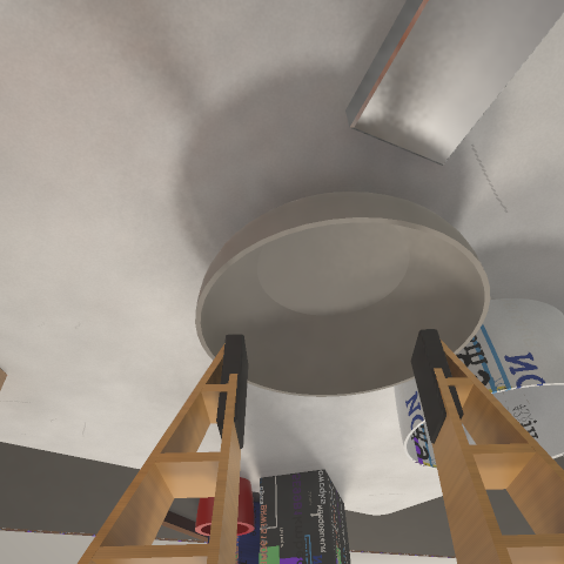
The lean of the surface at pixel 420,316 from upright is 42°.
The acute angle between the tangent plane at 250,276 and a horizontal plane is 31°.
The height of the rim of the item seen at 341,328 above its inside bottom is 0.03 metres.
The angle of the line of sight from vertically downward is 48°.
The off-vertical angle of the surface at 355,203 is 7°.
